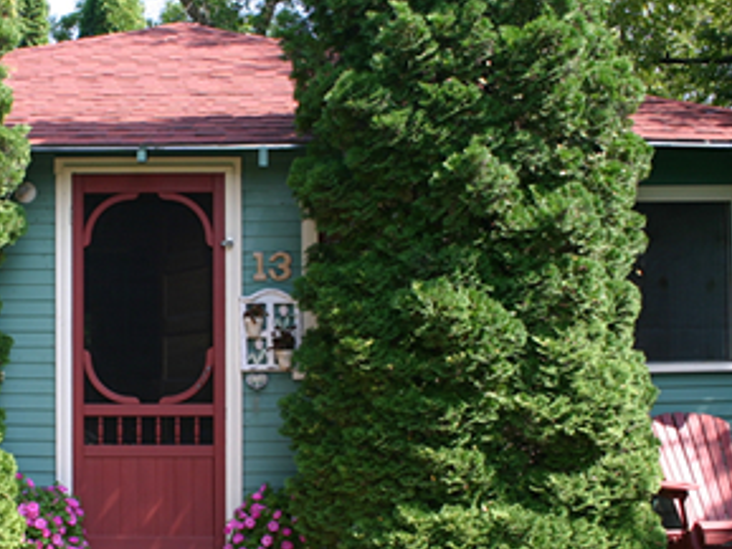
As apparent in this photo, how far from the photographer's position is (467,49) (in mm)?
4455

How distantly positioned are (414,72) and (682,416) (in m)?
2.48

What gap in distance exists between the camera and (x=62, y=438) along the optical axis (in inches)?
203

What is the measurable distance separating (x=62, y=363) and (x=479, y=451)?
2387 millimetres

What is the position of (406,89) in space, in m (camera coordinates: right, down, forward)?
(0.17, -0.84, 4.52)

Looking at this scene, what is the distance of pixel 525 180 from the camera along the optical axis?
4553mm

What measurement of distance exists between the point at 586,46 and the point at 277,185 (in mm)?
1774

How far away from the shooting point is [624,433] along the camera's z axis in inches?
179

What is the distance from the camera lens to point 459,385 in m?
4.39

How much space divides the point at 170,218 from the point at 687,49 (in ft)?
25.9

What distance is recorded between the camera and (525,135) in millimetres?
4482

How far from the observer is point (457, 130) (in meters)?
4.48

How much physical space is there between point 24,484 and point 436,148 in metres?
2.80

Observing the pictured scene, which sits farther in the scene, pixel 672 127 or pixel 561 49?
pixel 672 127

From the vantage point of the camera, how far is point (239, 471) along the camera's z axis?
525cm

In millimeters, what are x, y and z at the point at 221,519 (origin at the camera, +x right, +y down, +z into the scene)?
(-810, 1389, 5242)

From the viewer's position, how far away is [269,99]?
5995 mm

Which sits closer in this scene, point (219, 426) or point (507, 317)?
point (507, 317)

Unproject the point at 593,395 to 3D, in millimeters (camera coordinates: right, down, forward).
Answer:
(997, 553, 4457)

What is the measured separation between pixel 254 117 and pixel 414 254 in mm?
1663

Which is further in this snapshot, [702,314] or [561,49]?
[702,314]
